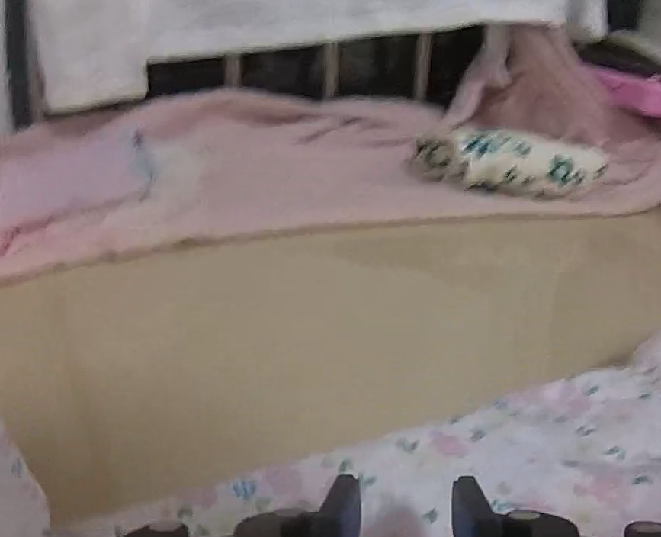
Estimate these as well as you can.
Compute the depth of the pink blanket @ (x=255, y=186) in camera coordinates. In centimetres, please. 49.8 cm
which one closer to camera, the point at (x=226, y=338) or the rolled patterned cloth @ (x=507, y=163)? The point at (x=226, y=338)
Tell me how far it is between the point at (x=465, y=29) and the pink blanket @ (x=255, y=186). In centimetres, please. 42.4 cm
